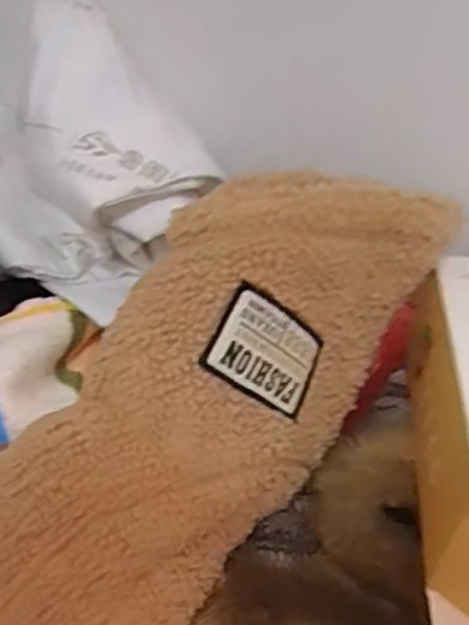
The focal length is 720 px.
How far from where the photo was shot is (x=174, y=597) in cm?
27.3

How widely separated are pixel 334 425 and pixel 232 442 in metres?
0.061

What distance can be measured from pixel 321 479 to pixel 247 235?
0.123 meters

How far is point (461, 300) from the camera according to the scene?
341 millimetres

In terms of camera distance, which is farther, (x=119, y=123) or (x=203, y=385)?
(x=119, y=123)

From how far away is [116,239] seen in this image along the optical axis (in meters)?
0.378

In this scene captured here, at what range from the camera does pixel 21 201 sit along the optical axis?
44.1 cm

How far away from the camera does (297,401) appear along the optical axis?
31.3cm

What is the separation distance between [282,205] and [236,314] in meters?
0.048

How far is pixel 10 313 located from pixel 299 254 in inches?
6.90

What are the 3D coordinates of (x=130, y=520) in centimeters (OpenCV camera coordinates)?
(-4.0, 8.0, 26.6)

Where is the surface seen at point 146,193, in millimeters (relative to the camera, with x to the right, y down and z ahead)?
(-42, -54, 352)

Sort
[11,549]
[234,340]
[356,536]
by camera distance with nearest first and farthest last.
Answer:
[11,549], [234,340], [356,536]

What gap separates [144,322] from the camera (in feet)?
0.980

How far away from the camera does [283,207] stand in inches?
12.02

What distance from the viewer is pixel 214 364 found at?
290 mm

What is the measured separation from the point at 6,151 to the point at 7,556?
285 mm

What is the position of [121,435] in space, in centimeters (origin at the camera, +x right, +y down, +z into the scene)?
(-4.5, 4.9, 28.1)

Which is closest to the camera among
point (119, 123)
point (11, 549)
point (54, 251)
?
point (11, 549)

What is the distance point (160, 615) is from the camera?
26.9 centimetres

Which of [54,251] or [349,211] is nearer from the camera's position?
[349,211]

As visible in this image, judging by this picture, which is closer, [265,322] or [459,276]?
[265,322]

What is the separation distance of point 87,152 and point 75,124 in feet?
0.064
